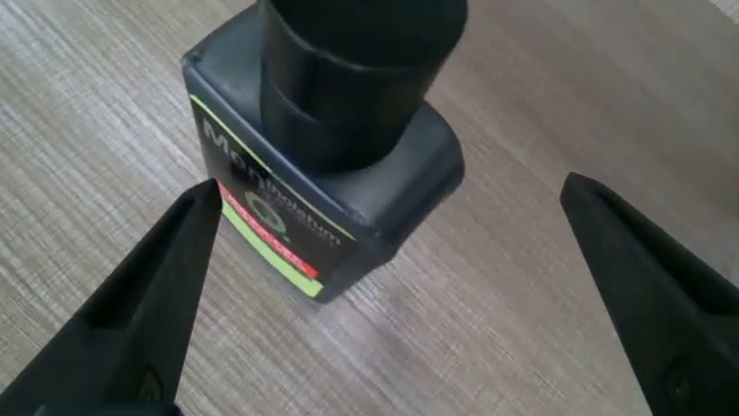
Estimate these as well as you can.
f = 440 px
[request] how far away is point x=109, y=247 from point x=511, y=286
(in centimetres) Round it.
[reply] ~17 centimetres
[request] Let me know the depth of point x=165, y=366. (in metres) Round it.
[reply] ~0.08 metres
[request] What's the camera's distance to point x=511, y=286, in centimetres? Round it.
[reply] ~20 centimetres
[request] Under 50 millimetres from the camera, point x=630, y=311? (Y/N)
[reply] N
